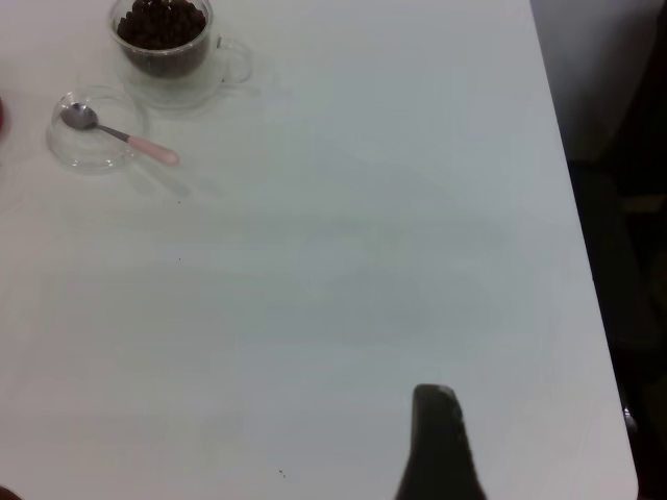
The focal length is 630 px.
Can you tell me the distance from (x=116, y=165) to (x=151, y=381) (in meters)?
0.200

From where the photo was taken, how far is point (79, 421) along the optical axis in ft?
1.471

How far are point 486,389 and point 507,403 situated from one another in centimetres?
1.8

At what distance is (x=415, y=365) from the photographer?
0.482 m

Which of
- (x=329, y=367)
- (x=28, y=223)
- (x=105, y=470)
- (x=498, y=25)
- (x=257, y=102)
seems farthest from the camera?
(x=498, y=25)

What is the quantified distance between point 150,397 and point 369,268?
0.196m

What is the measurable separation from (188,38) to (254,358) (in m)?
0.282

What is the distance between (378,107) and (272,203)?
147mm

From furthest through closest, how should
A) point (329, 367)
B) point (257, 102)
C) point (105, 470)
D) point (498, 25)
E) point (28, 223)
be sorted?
point (498, 25), point (257, 102), point (28, 223), point (329, 367), point (105, 470)

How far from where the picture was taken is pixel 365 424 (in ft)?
1.505

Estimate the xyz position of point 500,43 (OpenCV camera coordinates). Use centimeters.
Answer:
(17.6, -21.7, 65.1)

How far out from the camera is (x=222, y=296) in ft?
1.642

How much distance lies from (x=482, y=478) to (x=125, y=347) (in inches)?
10.81

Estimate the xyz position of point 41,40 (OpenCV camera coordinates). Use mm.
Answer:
(-277, -209, 617)

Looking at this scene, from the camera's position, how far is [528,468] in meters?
0.451

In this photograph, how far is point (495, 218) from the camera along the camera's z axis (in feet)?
1.805

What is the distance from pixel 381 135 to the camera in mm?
586

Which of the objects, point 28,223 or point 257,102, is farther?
point 257,102

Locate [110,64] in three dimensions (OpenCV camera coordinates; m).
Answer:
(-0.206, -0.183, 0.607)

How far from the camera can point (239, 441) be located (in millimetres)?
448

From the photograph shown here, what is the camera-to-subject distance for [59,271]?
1.649 ft

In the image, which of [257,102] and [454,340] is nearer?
[454,340]
